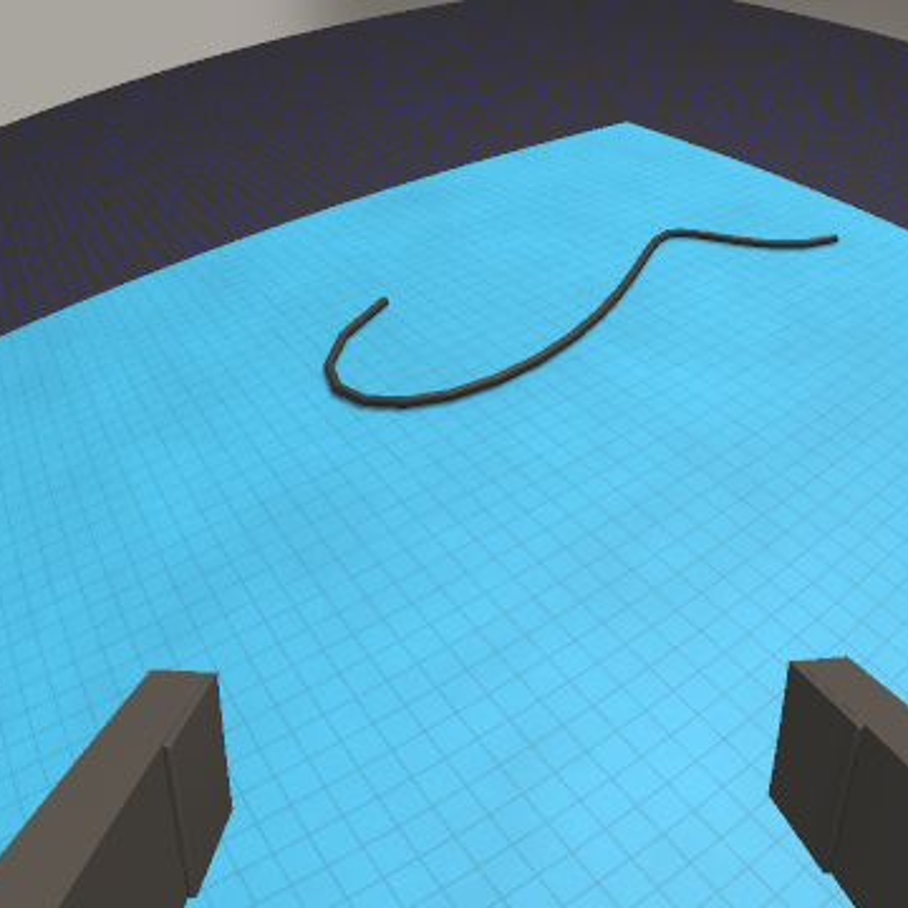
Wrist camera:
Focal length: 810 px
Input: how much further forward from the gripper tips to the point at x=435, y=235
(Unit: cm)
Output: 33.4cm
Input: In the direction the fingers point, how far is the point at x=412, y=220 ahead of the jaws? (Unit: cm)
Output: 35.5cm
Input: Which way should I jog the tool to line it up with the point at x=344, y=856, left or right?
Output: left
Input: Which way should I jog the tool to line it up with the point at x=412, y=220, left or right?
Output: left
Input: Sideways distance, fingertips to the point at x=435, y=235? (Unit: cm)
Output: left: 1.0cm
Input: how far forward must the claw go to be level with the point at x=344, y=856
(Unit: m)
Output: 0.059m
